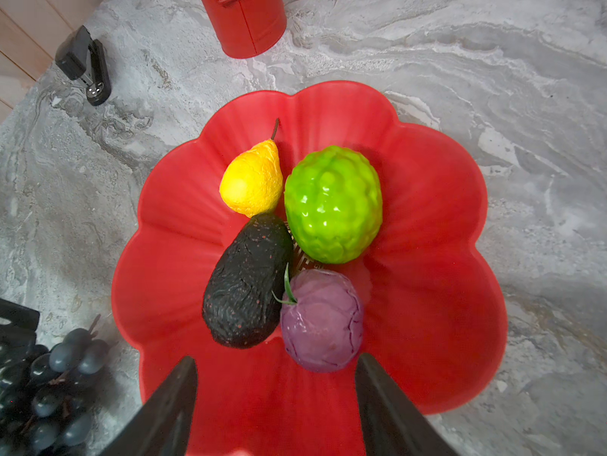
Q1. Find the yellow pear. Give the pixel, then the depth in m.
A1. [253, 185], 0.190 meters

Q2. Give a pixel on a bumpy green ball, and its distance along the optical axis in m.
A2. [334, 205], 0.150 meters

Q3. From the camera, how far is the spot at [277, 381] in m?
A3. Approx. 0.173 meters

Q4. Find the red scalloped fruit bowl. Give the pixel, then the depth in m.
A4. [438, 276], 0.164 meters

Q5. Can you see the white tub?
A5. No

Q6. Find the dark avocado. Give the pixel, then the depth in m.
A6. [247, 284], 0.156 meters

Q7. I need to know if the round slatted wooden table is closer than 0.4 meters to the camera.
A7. I can't see the round slatted wooden table here.

